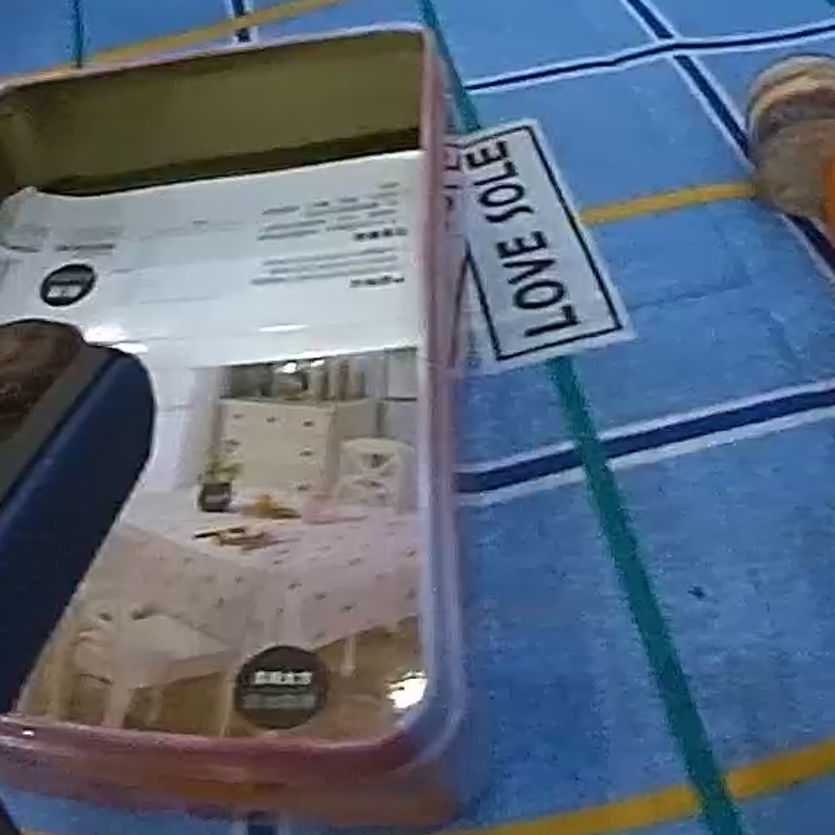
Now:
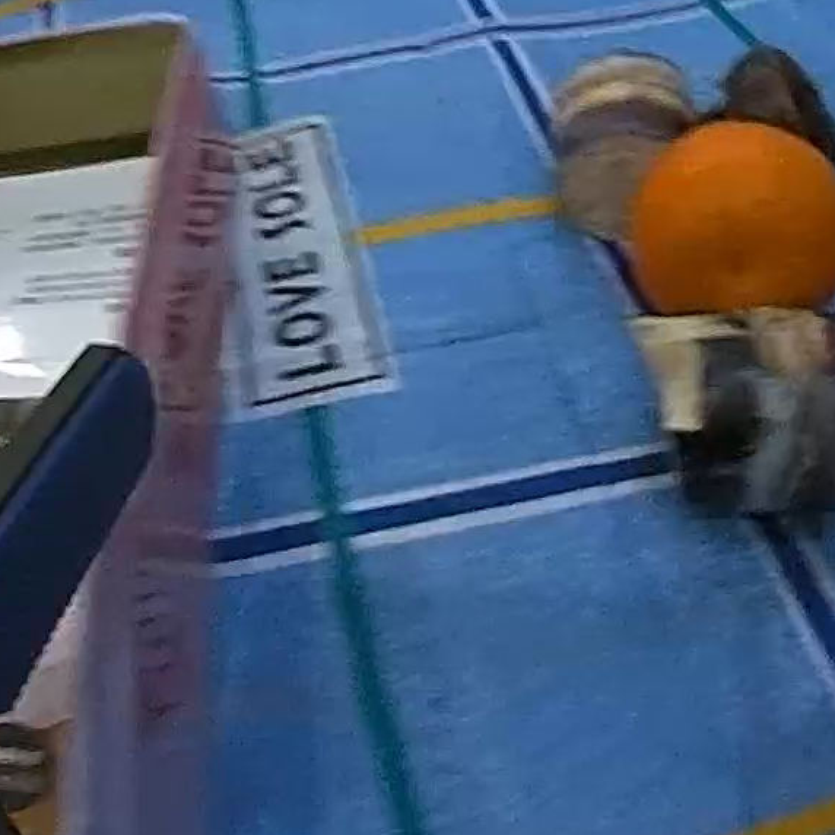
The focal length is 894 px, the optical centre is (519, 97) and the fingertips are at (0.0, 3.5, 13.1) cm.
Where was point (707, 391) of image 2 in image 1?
out of view
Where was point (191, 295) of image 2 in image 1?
[447, 267]
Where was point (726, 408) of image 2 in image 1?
out of view
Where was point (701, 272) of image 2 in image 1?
out of view
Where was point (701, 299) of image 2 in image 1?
out of view
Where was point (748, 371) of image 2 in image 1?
out of view
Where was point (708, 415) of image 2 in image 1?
out of view
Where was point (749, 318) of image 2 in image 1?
out of view
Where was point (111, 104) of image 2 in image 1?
[341, 107]
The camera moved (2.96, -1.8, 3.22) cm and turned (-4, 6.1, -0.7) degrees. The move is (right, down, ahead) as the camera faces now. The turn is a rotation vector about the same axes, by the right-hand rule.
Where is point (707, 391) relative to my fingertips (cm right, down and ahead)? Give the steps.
Same point in image 1: out of view, so can't triangulate
Depth by eye ≈ 13.9 cm
Right of the camera ≈ 3.1 cm
Down from the camera ≈ 4.8 cm
From the fingertips = (right, down, depth) - fingertips = (3.1, 4.8, 13.9) - (0.0, 3.5, 13.1) = (3.1, 1.3, 0.8) cm
Between the fingers? maybe
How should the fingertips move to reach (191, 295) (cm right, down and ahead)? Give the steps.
Same point in image 1: (447, 267)
Lens distortion: too large to triangulate
Depth by eye ≈ 17.3 cm
Right of the camera ≈ -6.8 cm
Down from the camera ≈ 4.1 cm
From the fingertips = (right, down, depth) - fingertips = (-6.8, 4.1, 17.3) - (0.0, 3.5, 13.1) = (-6.8, 0.6, 4.2) cm
Between the fingers? no
